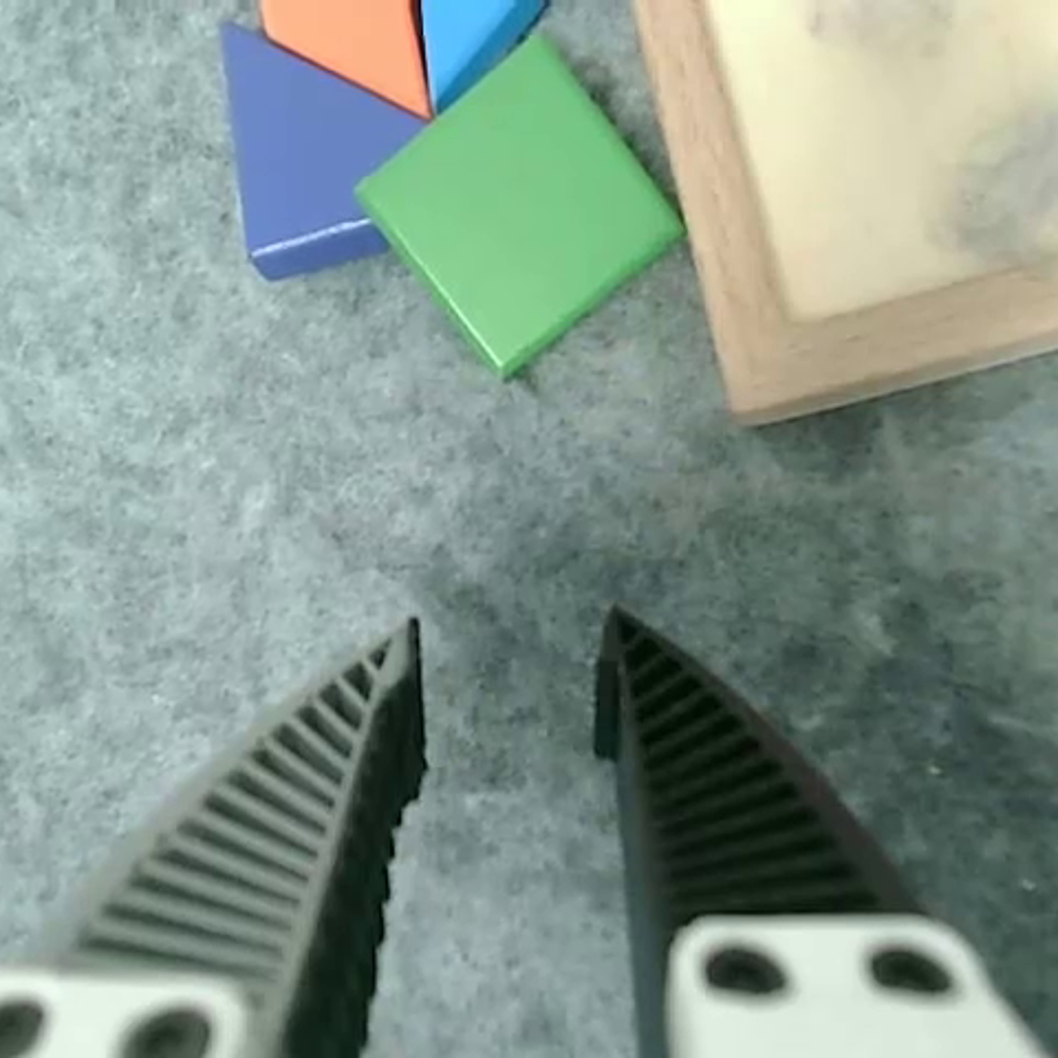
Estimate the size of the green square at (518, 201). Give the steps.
Actual size ~ 3.5 cm
Endpoints: (445, 112), (598, 300)
Size in the image = sqrt((598 - 445)**2 + (300 - 112)**2) = 242 px
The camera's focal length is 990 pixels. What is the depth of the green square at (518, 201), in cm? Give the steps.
Depth = focal length * actual size / size in the image = 990 * 3.5 / 242 = 14.3 cm
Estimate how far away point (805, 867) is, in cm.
8.6
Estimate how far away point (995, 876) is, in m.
0.13
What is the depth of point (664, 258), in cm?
14.8
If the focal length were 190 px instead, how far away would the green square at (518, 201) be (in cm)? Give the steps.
Depth = focal length * actual size / size in the image = 190 * 3.5 / 242 = 2.7 cm
